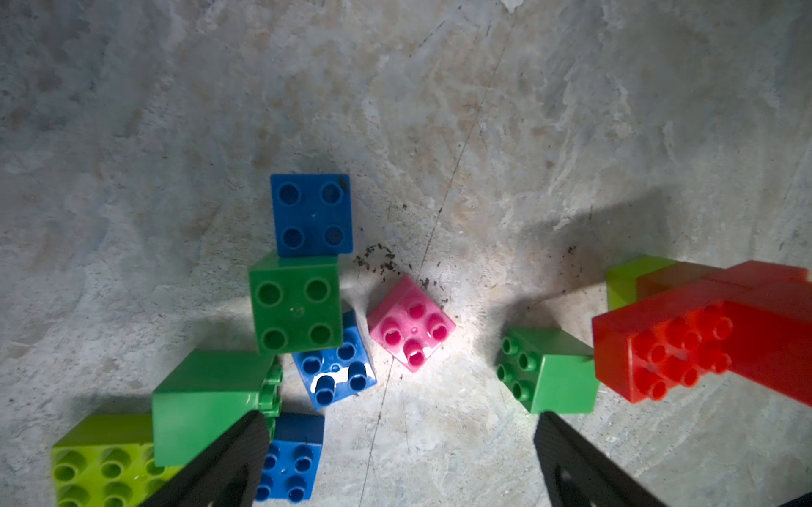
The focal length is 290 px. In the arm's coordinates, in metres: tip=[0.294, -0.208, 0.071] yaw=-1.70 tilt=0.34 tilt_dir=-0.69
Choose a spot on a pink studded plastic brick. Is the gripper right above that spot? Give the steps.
Pink studded plastic brick: pixel (410, 326)
Where the gripper would land: (383, 352)
Error right in the image ≈ 0.014 m
Error up in the image ≈ 0.011 m
Image right, in the arm's axes = (cos(yaw), sin(yaw)) = (cos(-1.70), sin(-1.70)) = (-0.129, -0.992)
Image up, in the arm's axes = (-sin(yaw), cos(yaw)) = (0.992, -0.129)
Move = error right × image right + error up × image up = 0.014 × (-0.129, -0.992) + 0.011 × (0.992, -0.129) = (0.009, -0.015) m
New position = tip + move = (0.294, -0.208) + (0.009, -0.015) = (0.303, -0.223) m
Length of the move = √(0.009² + (-0.015)²) = 0.017 m
Lined up (within 0.02 m)? 0.017 < 0.02, so yes
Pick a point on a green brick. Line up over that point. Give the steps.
Green brick: pixel (545, 370)
Where the gripper would land: (383, 352)
Error right in the image ≈ 0.082 m
Error up in the image ≈ -0.013 m
Image right, in the arm's axes = (cos(yaw), sin(yaw)) = (cos(-1.70), sin(-1.70)) = (-0.129, -0.992)
Image up, in the arm's axes = (-sin(yaw), cos(yaw)) = (0.992, -0.129)
Move = error right × image right + error up × image up = 0.082 × (-0.129, -0.992) + (-0.013) × (0.992, -0.129) = (-0.023, -0.080) m
New position = tip + move = (0.294, -0.208) + (-0.023, -0.080) = (0.271, -0.288) m
Length of the move = √((-0.023)² + (-0.080)²) = 0.083 m
Lined up to begin with (within 0.02 m)? 0.083 ≥ 0.02, so no
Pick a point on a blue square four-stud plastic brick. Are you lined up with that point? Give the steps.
Blue square four-stud plastic brick: pixel (311, 197)
Where the gripper would land: (383, 352)
Error right in the image ≈ -0.029 m
Error up in the image ≈ 0.069 m
Image right, in the arm's axes = (cos(yaw), sin(yaw)) = (cos(-1.70), sin(-1.70)) = (-0.129, -0.992)
Image up, in the arm's axes = (-sin(yaw), cos(yaw)) = (0.992, -0.129)
Move = error right × image right + error up × image up = -0.029 × (-0.129, -0.992) + 0.069 × (0.992, -0.129) = (0.072, 0.020) m
New position = tip + move = (0.294, -0.208) + (0.072, 0.020) = (0.366, -0.188) m
Length of the move = √(0.072² + 0.020²) = 0.075 m
Lined up (within 0.02 m)? 0.075 ≥ 0.02, so no
